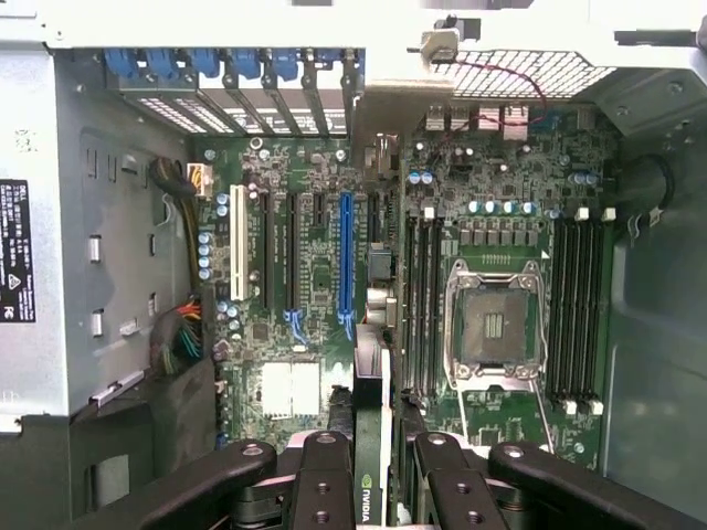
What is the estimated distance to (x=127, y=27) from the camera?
0.586 ft

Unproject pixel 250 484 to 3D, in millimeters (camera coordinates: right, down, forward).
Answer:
(-22, 45, 91)

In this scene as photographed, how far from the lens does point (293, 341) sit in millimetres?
341

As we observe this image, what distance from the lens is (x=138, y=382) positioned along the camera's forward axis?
25.5 centimetres

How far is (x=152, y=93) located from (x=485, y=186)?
233 mm

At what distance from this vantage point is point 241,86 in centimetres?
22.3

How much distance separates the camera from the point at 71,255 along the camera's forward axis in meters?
0.200

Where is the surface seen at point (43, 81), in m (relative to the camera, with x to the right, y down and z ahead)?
(-0.134, -0.082, 0.186)

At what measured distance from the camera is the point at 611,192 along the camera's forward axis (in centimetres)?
32.9

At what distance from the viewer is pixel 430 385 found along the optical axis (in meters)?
0.341

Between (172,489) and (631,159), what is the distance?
34.8 cm

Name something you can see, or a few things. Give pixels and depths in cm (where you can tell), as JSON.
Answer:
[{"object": "motherboard", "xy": [322, 320], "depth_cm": 34.0}, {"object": "gpu", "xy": [370, 443]}, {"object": "processor socket", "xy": [494, 325], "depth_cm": 33.7}]

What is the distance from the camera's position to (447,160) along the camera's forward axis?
32.8 centimetres

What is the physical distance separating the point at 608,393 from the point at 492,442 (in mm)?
97

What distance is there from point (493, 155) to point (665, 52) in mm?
140

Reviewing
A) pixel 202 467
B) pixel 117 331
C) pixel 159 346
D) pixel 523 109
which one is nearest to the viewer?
pixel 202 467

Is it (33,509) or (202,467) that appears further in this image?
(33,509)

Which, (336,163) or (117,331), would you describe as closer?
(117,331)
